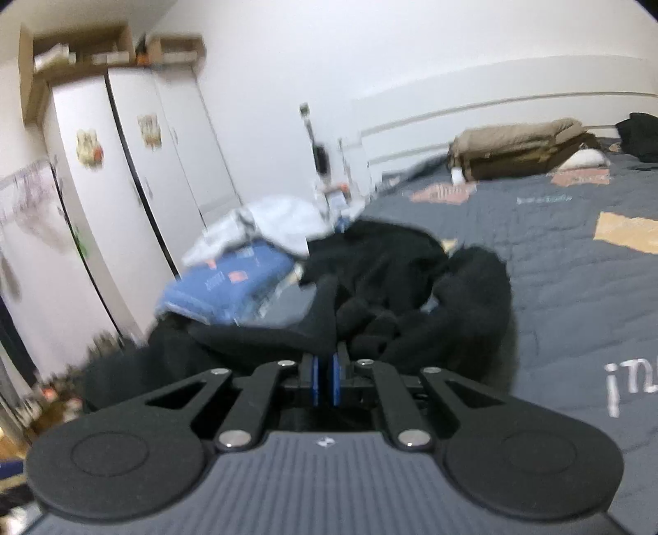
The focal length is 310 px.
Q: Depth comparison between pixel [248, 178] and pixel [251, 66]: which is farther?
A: Seen from the camera, of pixel [248, 178] and pixel [251, 66] the further one is pixel [248, 178].
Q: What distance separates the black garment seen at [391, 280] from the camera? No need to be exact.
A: Looking through the camera, the black garment seen at [391, 280] is about 19 in away.
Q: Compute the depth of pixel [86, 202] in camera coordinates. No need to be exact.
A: From where the picture was taken, pixel [86, 202] is about 50 in away.
